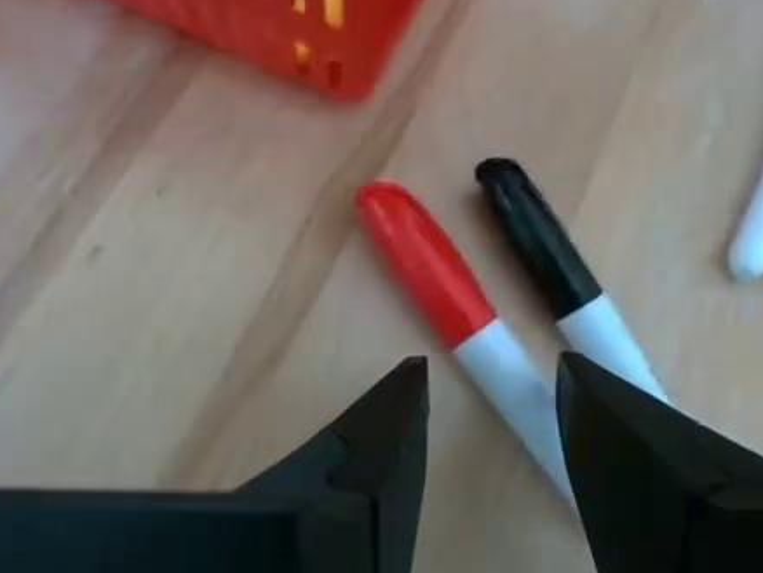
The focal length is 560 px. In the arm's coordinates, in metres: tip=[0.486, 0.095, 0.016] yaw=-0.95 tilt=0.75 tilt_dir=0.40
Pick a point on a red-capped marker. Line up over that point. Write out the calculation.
Red-capped marker: at (429, 263)
Where the gripper would land: (479, 379)
Gap right in the picture ~ -0.011 m
Gap up in the picture ~ 0.023 m
Picture right, in the arm's axes = (cos(yaw), sin(yaw)) = (cos(-0.95), sin(-0.95)) = (0.582, -0.813)
Picture up, in the arm's axes = (-sin(yaw), cos(yaw)) = (0.813, 0.582)
Move = gap right * picture right + gap up * picture up = -0.011 * (0.582, -0.813) + 0.023 * (0.813, 0.582) = (0.012, 0.022) m
Goal = tip + move = (0.486, 0.095) + (0.012, 0.022) = (0.498, 0.117) m
Length of the move = sqrt(0.012**2 + 0.022**2) = 0.025 m
Lined up already (within 0.02 m)? 0.025 >= 0.02, so no
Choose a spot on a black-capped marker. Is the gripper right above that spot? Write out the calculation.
Black-capped marker: at (540, 249)
Where the gripper would land: (479, 379)
Gap right in the picture ~ 0.014 m
Gap up in the picture ~ 0.028 m
Picture right, in the arm's axes = (cos(yaw), sin(yaw)) = (cos(-0.95), sin(-0.95)) = (0.582, -0.813)
Picture up, in the arm's axes = (-sin(yaw), cos(yaw)) = (0.813, 0.582)
Move = gap right * picture right + gap up * picture up = 0.014 * (0.582, -0.813) + 0.028 * (0.813, 0.582) = (0.031, 0.005) m
Goal = tip + move = (0.486, 0.095) + (0.031, 0.005) = (0.517, 0.100) m
Length of the move = sqrt(0.031**2 + 0.005**2) = 0.031 m
Lined up (within 0.02 m)? 0.031 >= 0.02, so no
